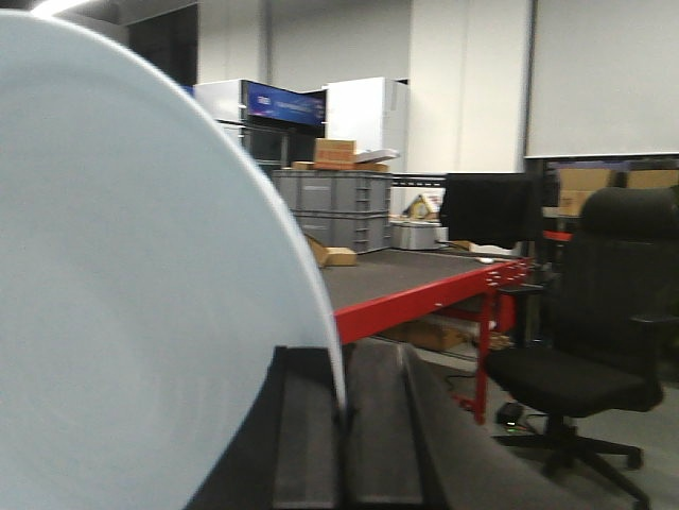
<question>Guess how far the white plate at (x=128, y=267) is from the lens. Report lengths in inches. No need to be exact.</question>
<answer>6 in</answer>
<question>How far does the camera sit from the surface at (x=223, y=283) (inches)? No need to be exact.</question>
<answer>5 in</answer>
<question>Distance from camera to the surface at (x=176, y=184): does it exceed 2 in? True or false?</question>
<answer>true</answer>
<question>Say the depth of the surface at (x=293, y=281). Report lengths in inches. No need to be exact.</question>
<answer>5 in</answer>
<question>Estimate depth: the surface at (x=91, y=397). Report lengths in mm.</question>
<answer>152 mm</answer>
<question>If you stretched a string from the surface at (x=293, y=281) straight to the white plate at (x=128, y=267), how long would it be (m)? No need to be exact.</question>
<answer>0.06 m</answer>
